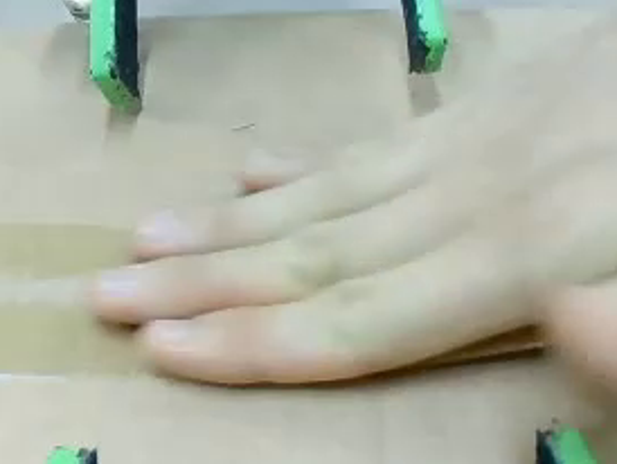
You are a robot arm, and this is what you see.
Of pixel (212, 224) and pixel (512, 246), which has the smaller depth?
pixel (512, 246)
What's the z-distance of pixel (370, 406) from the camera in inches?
about 6.6 inches
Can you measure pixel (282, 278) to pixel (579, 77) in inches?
about 3.1 inches
